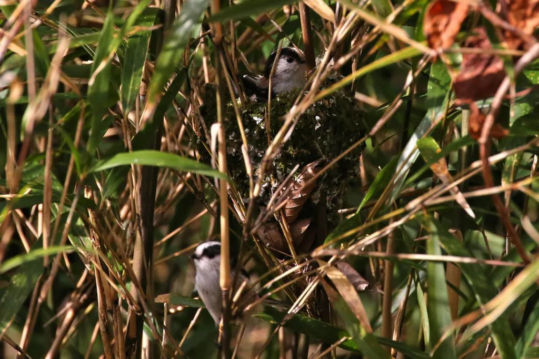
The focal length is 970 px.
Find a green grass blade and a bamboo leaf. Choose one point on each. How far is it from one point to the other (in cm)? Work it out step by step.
Green grass blade: pixel (99, 81), depth ≈ 60.9 cm
Bamboo leaf: pixel (425, 124), depth ≈ 66.9 cm
Difference across the image ≈ 21.5 cm
Depth difference = 66.9 − 60.9 = 6.0 cm
Straight-line distance = √(difference across the image² + depth difference²) = √(21.5² + 6.0²) = 22.3 cm
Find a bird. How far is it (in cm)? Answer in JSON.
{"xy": [212, 277], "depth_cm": 83.5}
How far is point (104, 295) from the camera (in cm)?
74.9
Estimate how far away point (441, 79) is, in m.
0.655
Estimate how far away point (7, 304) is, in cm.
62.4
